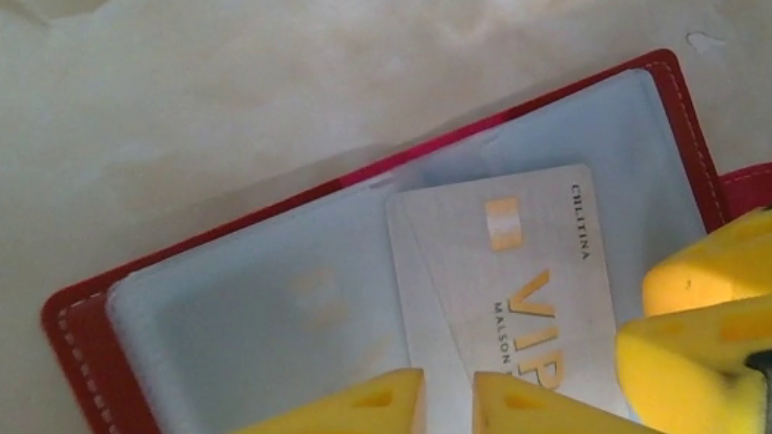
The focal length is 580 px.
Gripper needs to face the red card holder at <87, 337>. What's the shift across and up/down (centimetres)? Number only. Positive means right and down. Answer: (-6.4, -0.4)
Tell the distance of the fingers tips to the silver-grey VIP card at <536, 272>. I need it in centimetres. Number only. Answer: 4.4
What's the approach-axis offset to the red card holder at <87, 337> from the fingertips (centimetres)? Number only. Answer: 1.0
